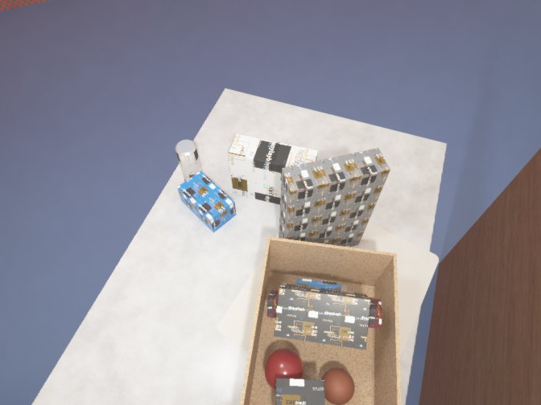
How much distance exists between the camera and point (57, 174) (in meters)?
1.997

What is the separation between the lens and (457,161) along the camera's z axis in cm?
205.7

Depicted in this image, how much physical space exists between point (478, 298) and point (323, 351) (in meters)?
0.619

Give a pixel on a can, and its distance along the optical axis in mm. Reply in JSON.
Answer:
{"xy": [187, 158], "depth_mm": 998}

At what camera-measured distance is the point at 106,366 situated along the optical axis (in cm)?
84.1

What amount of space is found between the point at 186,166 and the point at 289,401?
0.601m

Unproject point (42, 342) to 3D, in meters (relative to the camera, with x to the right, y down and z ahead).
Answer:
(-0.899, 0.553, 1.551)

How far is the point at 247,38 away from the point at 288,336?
2.306 meters

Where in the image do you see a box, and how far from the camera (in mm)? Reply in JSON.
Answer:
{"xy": [263, 166], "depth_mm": 941}

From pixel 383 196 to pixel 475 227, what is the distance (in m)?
0.553

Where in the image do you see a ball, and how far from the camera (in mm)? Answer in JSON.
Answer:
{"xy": [338, 386], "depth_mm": 759}

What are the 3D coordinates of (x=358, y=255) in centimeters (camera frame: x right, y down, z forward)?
(17.9, 10.8, 81.6)

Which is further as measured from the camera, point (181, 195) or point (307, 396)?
point (181, 195)

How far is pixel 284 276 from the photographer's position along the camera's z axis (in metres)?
0.949

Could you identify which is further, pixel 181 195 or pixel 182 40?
pixel 182 40

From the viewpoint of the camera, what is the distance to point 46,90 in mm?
2333

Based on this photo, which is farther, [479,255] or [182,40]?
[182,40]

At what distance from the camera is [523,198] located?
3.644ft

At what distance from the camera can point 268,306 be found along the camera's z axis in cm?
75.2

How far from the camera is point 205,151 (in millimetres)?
1163
